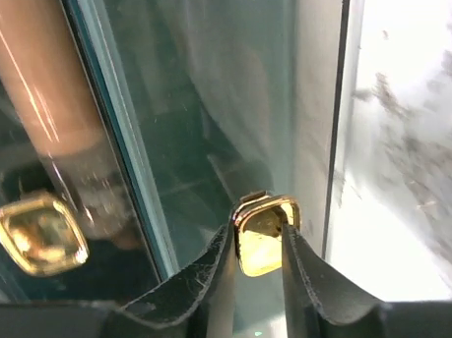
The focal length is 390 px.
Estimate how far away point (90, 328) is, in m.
0.03
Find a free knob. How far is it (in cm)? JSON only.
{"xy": [40, 232], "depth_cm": 14.9}
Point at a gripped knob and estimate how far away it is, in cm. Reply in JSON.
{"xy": [267, 222], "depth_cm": 14.0}
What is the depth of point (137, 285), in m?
0.21
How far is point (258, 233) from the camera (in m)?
0.14
